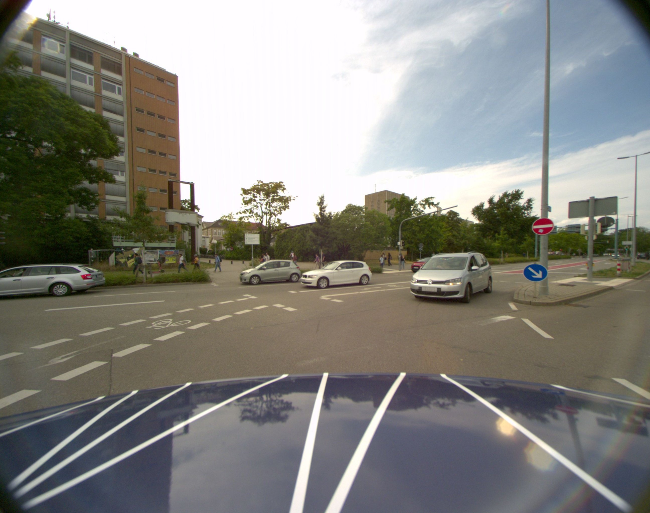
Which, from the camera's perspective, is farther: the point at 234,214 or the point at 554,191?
the point at 234,214

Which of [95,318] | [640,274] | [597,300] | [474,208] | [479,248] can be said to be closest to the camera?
[95,318]

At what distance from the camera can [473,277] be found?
26.0 ft

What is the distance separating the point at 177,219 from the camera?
28482 mm

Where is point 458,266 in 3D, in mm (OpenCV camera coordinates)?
(5872, 352, 10162)

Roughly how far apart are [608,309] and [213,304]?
12610 millimetres

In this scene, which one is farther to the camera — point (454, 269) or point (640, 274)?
point (640, 274)

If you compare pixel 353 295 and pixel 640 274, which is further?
pixel 640 274

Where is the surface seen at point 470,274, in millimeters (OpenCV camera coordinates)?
(4959, 527, 7878)

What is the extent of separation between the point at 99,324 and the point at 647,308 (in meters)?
15.5

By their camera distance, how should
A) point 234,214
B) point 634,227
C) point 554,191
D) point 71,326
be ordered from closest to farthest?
point 71,326 < point 554,191 < point 634,227 < point 234,214

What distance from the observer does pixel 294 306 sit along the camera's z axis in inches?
310

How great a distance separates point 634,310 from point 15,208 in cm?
3507

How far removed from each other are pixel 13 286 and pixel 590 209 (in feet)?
91.1

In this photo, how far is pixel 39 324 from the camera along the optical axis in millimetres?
6250

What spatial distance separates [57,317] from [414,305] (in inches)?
440

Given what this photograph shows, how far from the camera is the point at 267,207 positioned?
45.6 m

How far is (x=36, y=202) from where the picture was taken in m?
18.0

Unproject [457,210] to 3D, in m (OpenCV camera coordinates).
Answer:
(29.09, -10.69, 50.63)

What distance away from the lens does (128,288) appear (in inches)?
512

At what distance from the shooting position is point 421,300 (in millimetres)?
8367

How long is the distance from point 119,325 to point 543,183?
43.2ft

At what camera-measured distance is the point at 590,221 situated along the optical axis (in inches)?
484
